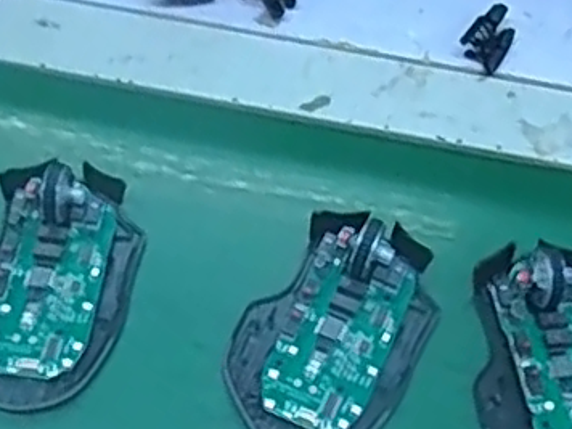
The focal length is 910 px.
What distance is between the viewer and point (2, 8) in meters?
0.494

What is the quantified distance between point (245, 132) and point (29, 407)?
0.571 feet

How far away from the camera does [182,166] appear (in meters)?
0.448

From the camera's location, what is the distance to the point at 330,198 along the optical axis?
44.6 cm

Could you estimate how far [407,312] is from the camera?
405 mm

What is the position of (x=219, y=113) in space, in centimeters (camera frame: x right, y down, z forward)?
(-3.4, -5.2, 46.7)

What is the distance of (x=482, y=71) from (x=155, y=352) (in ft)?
0.772

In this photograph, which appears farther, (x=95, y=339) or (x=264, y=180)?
(x=264, y=180)

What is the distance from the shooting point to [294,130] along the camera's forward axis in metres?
0.467

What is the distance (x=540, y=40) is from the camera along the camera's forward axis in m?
0.509

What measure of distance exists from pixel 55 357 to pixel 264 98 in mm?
176

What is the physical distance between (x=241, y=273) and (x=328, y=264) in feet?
0.134

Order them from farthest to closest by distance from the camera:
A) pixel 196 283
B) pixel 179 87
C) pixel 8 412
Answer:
pixel 179 87 → pixel 196 283 → pixel 8 412

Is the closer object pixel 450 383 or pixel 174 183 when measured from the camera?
pixel 450 383

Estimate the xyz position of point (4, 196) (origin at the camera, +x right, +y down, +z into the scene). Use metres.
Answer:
(-0.130, -0.008, 0.417)

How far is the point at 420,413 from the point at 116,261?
15.1 cm

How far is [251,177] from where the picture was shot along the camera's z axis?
0.449m

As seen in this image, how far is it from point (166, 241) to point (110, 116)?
0.082 m

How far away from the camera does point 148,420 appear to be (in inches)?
14.82

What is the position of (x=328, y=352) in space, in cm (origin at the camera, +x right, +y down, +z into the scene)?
(1.8, 6.0, 38.9)

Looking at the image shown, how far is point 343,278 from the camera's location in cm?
40.6

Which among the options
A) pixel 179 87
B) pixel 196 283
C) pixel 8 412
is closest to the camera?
pixel 8 412

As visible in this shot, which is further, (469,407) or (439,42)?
(439,42)
